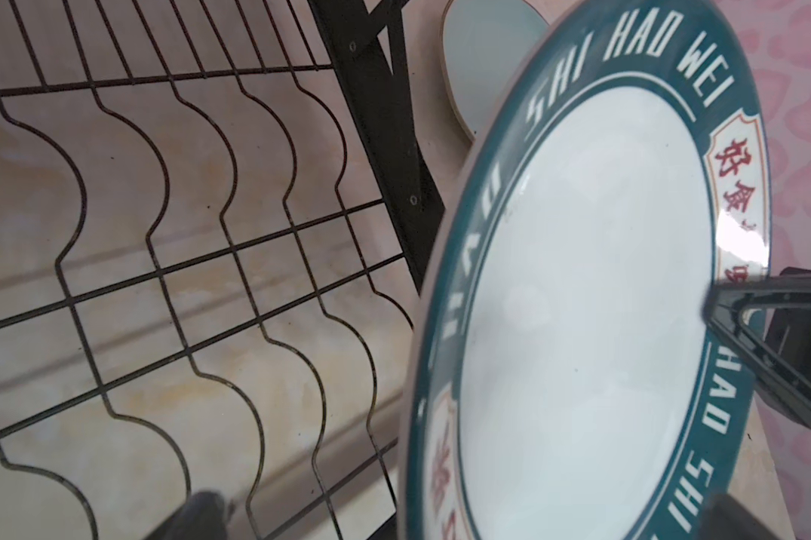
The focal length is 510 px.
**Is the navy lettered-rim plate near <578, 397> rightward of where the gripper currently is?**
Yes

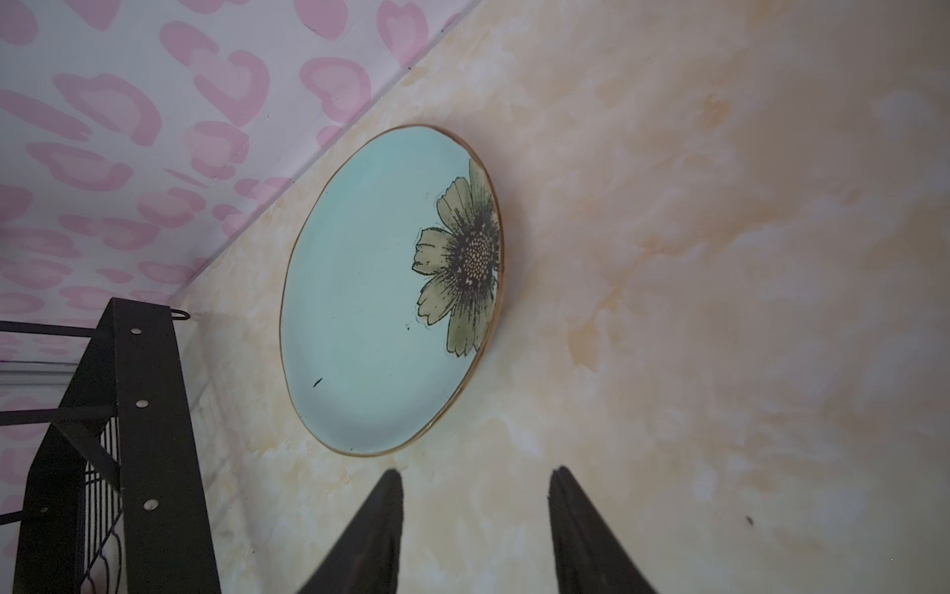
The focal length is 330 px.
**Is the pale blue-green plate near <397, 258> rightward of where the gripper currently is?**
No

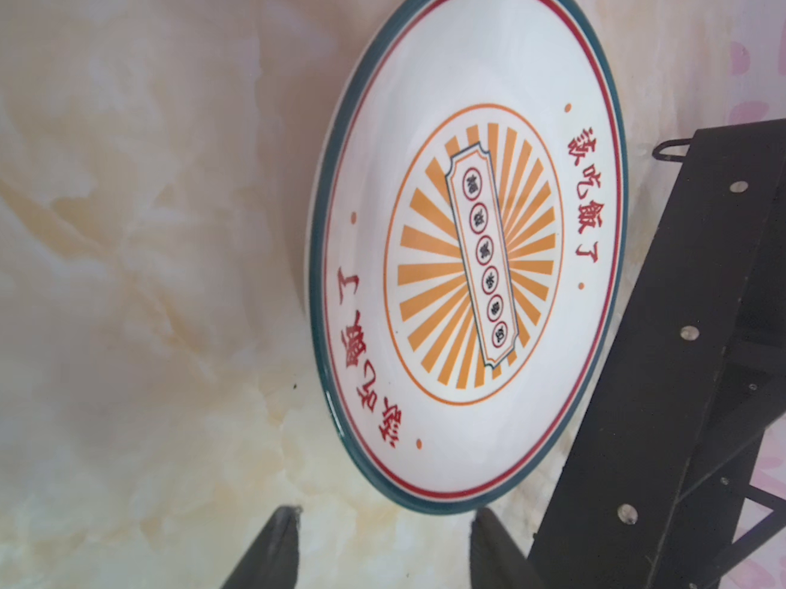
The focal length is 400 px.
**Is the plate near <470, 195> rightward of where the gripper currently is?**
Yes

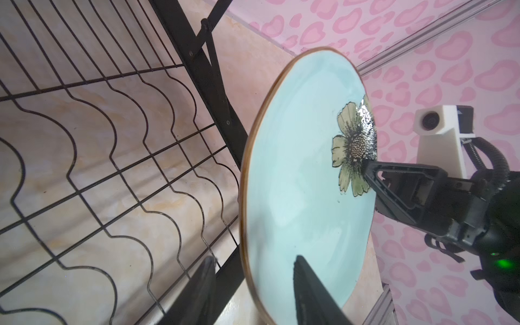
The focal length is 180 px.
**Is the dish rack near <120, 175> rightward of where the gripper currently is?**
No

